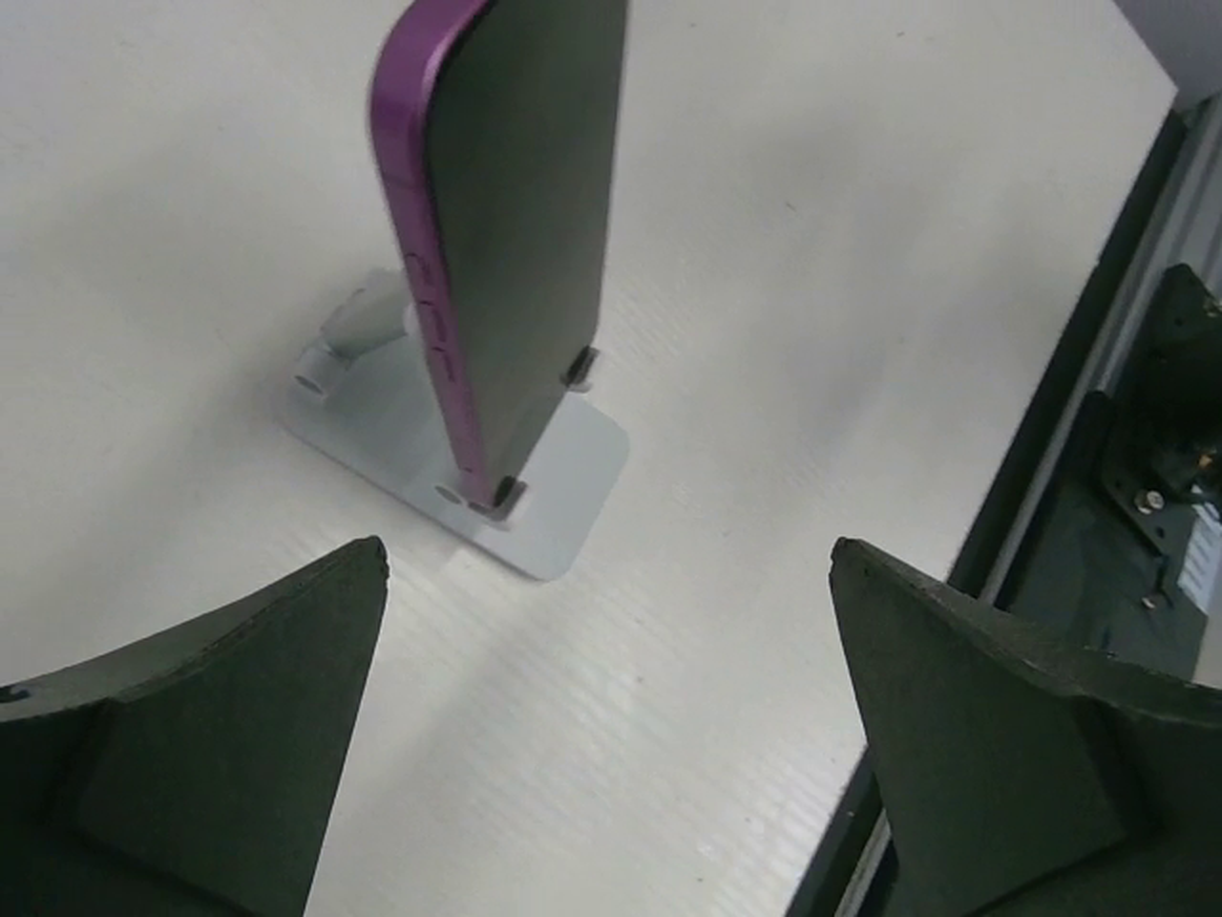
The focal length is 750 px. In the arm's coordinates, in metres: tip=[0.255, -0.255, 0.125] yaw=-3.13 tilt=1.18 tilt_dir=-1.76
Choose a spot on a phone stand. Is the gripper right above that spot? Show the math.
Phone stand: pixel (358, 402)
Going straight down, the gripper lands at: (460, 599)
Offset right in the picture ≈ -0.038 m
Offset up in the picture ≈ 0.062 m
Picture right, in the arm's axes = (cos(yaw), sin(yaw)) = (cos(-3.13), sin(-3.13)) = (-1.000, -0.012)
Picture up, in the arm's axes = (-sin(yaw), cos(yaw)) = (0.012, -1.000)
Move = offset right · picture right + offset up · picture up = -0.038 · (-1.000, -0.012) + 0.062 · (0.012, -1.000) = (0.039, -0.062) m
Target = tip + move = (0.255, -0.255) + (0.039, -0.062) = (0.294, -0.317) m
Distance to move = √(0.039² + (-0.062)²) = 0.073 m
Lined up (within 0.02 m)? 0.073 ≥ 0.02, so no
